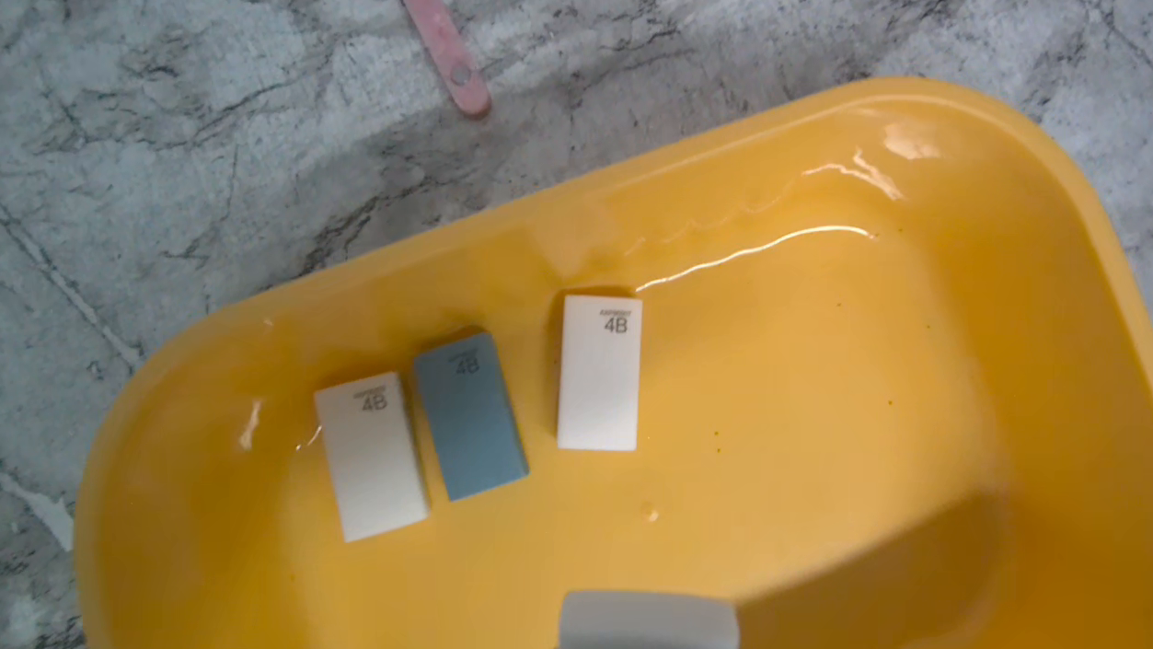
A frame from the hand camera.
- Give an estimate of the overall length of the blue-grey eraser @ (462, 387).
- 43 mm
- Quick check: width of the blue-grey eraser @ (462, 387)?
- 25 mm
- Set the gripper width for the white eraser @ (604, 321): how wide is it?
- 24 mm
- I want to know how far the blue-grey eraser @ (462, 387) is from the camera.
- 187 mm
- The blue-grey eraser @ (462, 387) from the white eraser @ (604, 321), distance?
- 47 mm
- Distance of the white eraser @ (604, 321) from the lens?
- 189 mm
